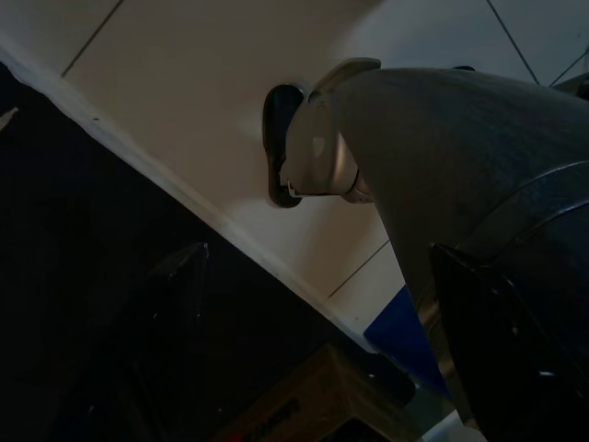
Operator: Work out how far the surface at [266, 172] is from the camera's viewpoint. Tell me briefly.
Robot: I'd say 642 millimeters.
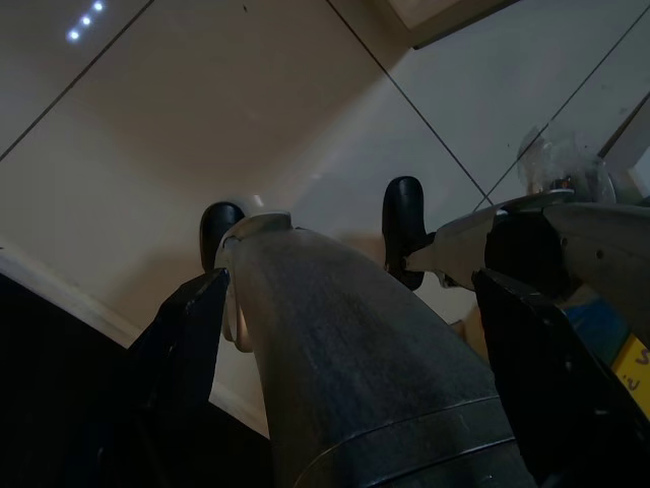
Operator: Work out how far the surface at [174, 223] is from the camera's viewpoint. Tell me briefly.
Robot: I'd say 592 millimeters.
